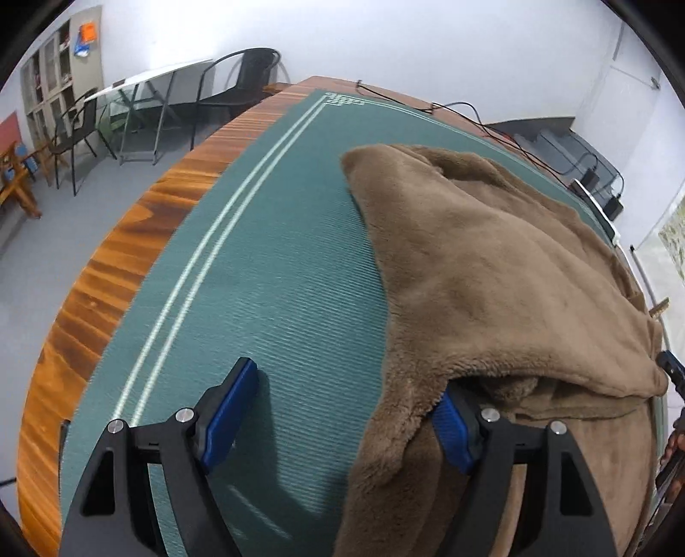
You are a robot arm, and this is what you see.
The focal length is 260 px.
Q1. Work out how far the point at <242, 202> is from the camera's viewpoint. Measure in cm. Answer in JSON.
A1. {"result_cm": 18.7}

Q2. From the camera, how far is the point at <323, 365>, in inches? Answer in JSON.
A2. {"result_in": 5.1}

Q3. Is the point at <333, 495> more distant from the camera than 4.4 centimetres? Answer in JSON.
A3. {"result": true}

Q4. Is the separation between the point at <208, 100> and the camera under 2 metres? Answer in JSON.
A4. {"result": true}

